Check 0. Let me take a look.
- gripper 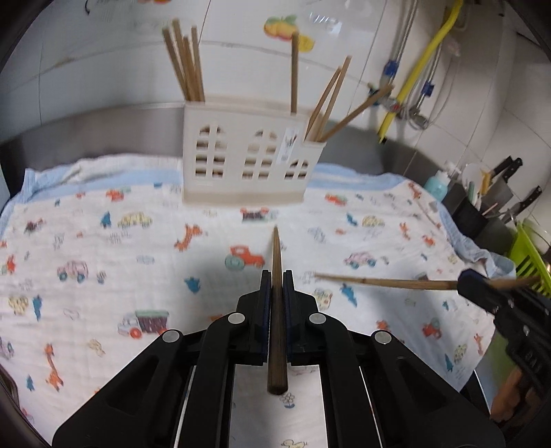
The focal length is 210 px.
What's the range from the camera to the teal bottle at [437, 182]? 44.0 centimeters
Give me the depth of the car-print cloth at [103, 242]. 19.4 centimeters
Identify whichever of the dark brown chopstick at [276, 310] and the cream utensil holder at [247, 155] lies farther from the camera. the cream utensil holder
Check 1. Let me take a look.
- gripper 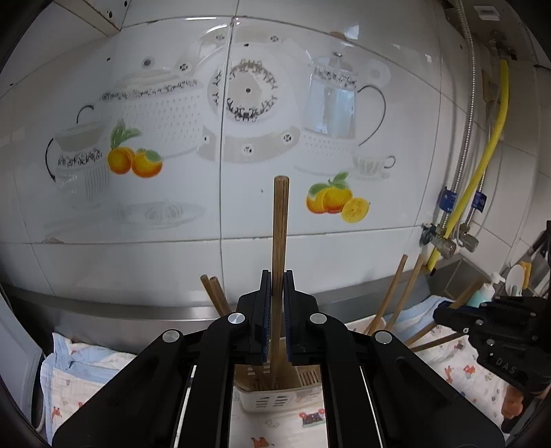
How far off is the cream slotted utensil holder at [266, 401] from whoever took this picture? 18.0 centimeters
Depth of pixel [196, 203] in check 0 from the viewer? 28.3 centimeters
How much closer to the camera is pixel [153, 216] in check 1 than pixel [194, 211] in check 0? 6.8 centimeters
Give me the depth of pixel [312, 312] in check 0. 8.3 centimeters
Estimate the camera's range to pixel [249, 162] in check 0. 26.1 centimeters
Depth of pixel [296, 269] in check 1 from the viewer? 29.3 centimeters
